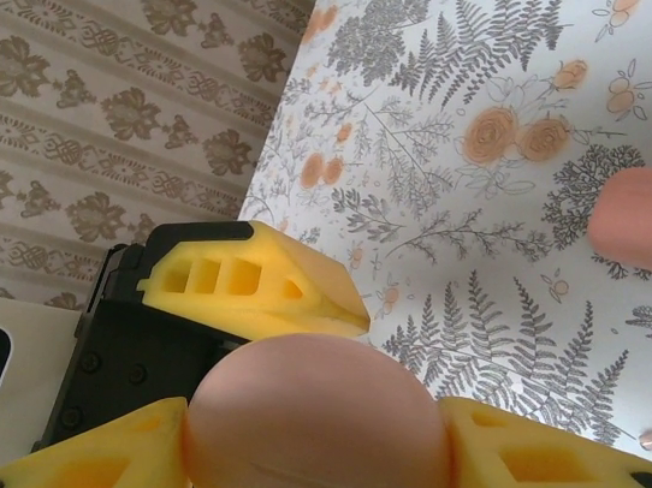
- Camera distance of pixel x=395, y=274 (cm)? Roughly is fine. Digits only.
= 35
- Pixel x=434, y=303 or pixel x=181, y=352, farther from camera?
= pixel x=434, y=303
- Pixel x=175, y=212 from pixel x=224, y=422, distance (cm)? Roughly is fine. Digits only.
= 61
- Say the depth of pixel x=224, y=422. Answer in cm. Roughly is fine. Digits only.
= 7
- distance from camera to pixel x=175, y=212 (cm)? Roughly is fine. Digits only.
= 65
